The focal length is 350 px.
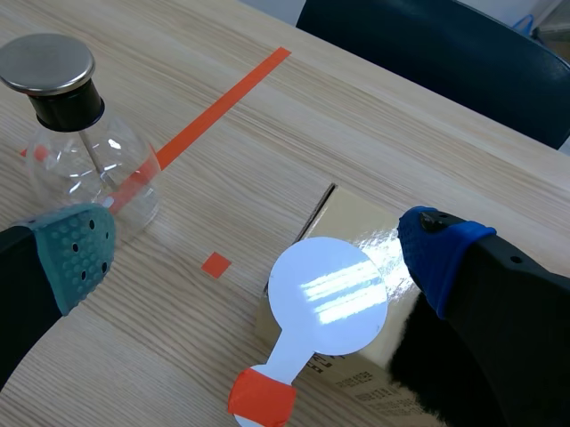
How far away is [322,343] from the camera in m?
0.192

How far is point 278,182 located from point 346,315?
197 millimetres

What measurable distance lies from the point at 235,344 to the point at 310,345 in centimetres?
10.9

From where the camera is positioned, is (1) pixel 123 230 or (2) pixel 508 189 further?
(2) pixel 508 189

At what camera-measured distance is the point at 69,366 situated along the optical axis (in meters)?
0.252

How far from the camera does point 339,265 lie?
216 millimetres

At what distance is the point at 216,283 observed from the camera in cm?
30.3

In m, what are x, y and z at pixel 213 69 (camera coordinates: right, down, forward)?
(-0.100, -0.185, 0.453)

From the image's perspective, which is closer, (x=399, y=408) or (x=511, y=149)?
(x=399, y=408)

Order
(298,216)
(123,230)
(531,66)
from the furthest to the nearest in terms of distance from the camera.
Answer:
(531,66) → (298,216) → (123,230)

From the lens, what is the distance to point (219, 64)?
46.1 centimetres

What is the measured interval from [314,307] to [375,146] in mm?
270

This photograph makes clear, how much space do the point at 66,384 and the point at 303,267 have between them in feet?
0.635

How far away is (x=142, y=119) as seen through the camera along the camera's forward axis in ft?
1.276

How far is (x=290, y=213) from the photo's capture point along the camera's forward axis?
0.352 meters

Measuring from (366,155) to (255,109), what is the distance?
14.5cm

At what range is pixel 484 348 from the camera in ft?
0.255

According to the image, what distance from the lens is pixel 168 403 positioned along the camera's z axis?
250 mm

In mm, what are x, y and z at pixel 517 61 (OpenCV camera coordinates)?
(320, -211, 484)

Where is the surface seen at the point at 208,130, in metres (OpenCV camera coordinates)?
(-0.092, -0.092, 0.396)

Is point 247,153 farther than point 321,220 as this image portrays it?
Yes

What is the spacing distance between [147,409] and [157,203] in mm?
167

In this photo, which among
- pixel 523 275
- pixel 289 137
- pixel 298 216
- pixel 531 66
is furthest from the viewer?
pixel 531 66
